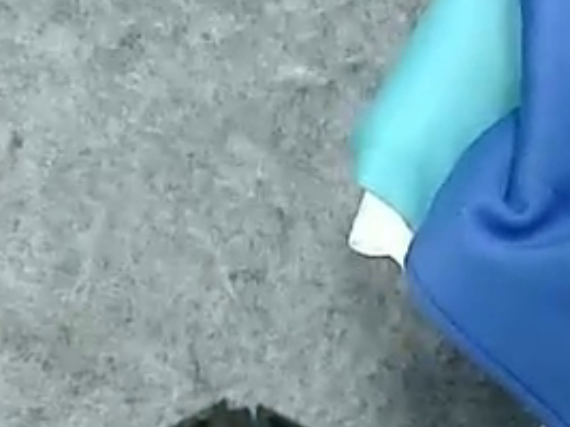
From the viewpoint, the spot at pixel (141,3) is farther than the spot at pixel (496,327) by approximately 4.1cm.
The depth of the spot at pixel (41,368) is 22.7cm.
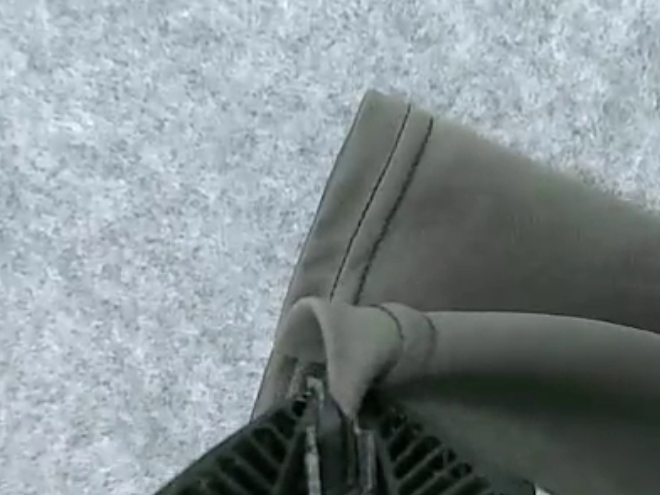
From the viewpoint, the spot at pixel (214,362) is farther than the spot at pixel (386,479) by approximately 9.7cm.
The depth of the spot at pixel (345,477) is 12.1cm.
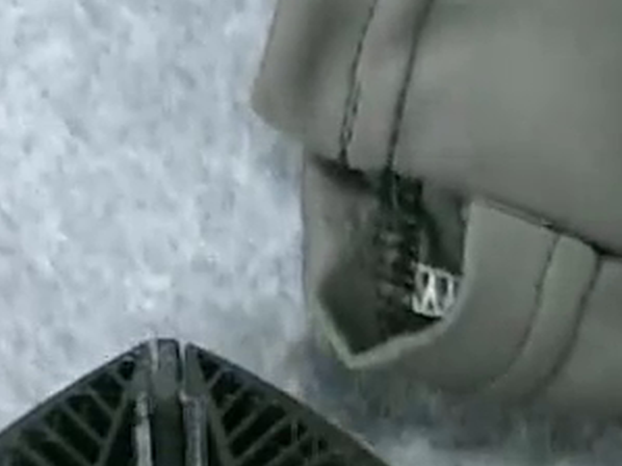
The depth of the spot at pixel (134,38) is 12.8cm.
